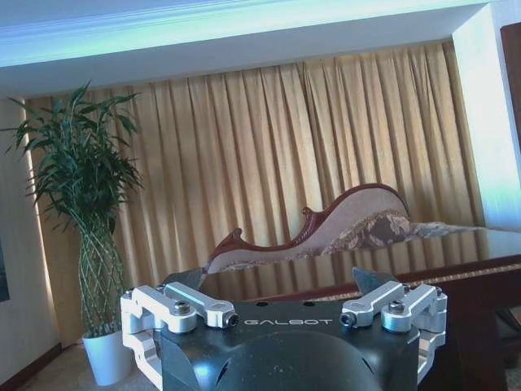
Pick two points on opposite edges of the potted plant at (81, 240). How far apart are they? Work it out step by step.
Actual span ≈ 187.8 cm
Endpoints: (72, 93), (90, 364)
Span in pixels = √((90 − 72)² + (364 − 93)²) = 272 px
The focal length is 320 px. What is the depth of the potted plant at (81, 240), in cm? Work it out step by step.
Depth = focal length × actual span / span in pixels = 320 × 187.8 / 272 = 220.9 cm
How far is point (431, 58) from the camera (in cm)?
320.3
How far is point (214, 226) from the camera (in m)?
3.055
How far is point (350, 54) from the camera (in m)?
3.103
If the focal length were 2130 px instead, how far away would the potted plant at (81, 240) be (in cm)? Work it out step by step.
Depth = focal length × actual span / span in pixels = 2130 × 187.8 / 272 = 1470.6 cm
